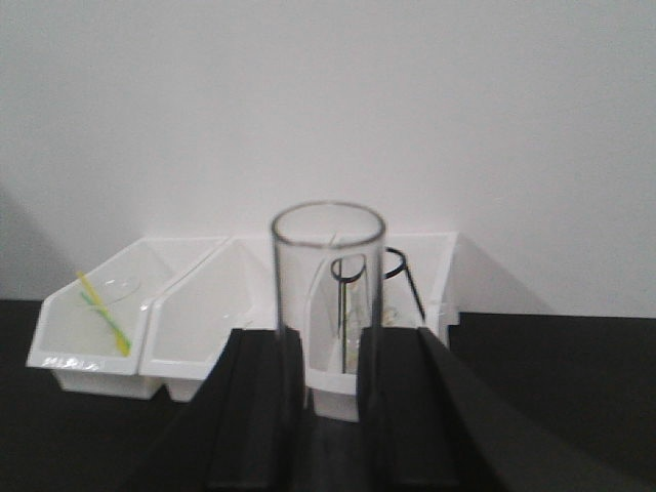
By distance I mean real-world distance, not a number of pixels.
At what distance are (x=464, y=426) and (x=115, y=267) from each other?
0.71 m

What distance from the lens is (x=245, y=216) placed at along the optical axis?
71.2 centimetres

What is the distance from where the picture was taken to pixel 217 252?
677 mm

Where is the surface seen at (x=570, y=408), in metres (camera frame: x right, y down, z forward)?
(0.229, 0.169, 0.483)

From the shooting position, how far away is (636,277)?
0.58m

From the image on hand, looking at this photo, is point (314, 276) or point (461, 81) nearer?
point (314, 276)

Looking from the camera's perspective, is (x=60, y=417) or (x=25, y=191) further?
(x=25, y=191)

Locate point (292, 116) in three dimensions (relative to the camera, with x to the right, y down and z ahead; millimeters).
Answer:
(-43, -141, 634)

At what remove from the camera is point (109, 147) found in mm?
737

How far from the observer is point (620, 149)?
53.9cm

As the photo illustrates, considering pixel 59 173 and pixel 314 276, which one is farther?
pixel 59 173

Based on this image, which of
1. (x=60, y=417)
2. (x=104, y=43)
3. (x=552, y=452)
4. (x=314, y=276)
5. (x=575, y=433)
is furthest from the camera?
(x=104, y=43)

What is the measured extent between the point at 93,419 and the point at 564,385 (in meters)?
0.50

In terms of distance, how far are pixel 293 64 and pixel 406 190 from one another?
0.669 ft

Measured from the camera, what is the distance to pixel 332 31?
58.1cm

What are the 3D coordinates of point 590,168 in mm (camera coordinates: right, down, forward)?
(285, -66, 554)

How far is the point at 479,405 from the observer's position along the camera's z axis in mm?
83

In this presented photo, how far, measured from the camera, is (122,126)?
0.72 m

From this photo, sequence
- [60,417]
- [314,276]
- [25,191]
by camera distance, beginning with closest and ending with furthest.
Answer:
1. [314,276]
2. [60,417]
3. [25,191]

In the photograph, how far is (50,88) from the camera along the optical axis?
730 mm

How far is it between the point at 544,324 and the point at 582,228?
0.12m

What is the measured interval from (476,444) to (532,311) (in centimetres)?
61.5

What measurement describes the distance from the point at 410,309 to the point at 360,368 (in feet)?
1.56
